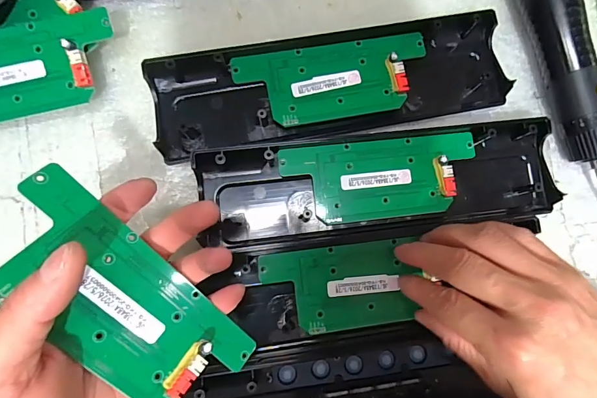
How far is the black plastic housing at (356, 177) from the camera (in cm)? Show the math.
Opposite edges: (199, 198), (544, 158)
Real span ≈ 24.1 cm
Span in pixels = √((544 − 199)² + (198 − 158)²) = 347 px
Focal length ≈ 360 px
Depth = focal length × real span / span in pixels = 360 × 24.1 / 347 = 25.0 cm
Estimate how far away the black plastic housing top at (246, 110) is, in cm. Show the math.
Opposite edges: (154, 112), (495, 53)
Real span ≈ 24.5 cm
Span in pixels = √((495 − 154)² + (112 − 53)²) = 346 px
Depth = focal length × real span / span in pixels = 360 × 24.5 / 346 = 25.5 cm
